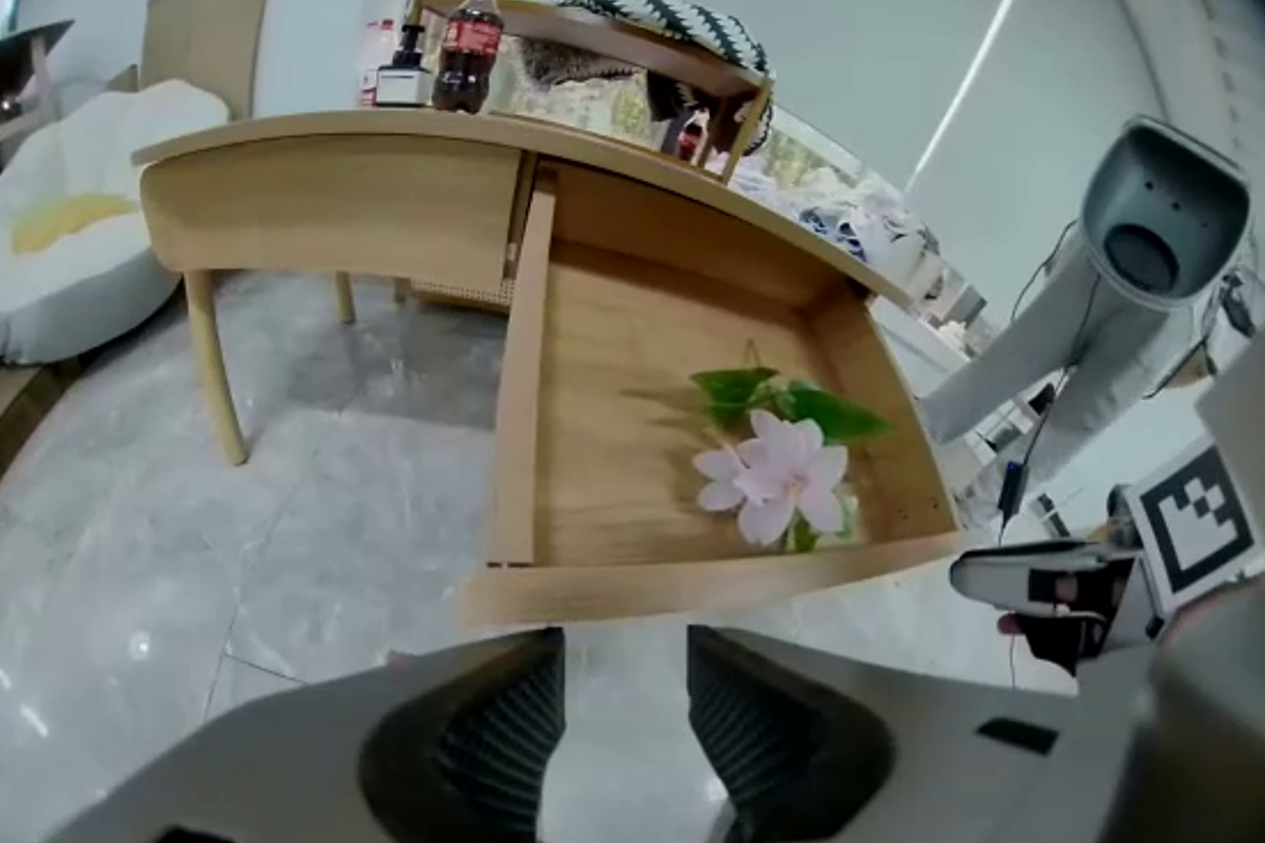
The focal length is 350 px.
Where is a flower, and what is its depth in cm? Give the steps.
Position in the image: (790, 469)
Edges: (731, 474), (837, 482)
Span in pixels = sqrt((837 - 731)**2 + (482 - 474)**2) = 106 px
True span ~ 6.1 cm
Depth = focal length * true span / span in pixels = 350 * 6.1 / 106 = 20.1 cm
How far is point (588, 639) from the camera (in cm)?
41.4
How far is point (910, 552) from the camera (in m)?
0.178
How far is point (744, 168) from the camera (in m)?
0.981
